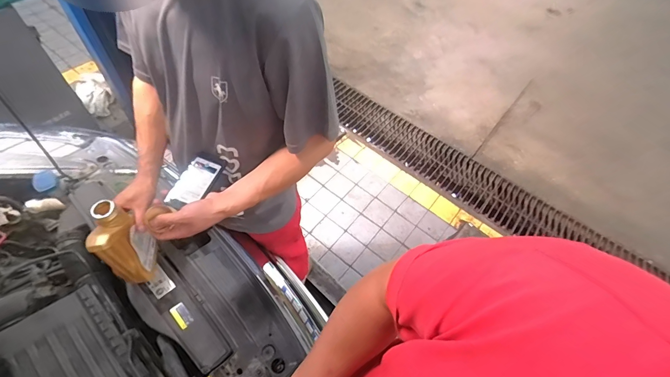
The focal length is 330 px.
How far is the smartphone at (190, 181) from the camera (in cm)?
67.9
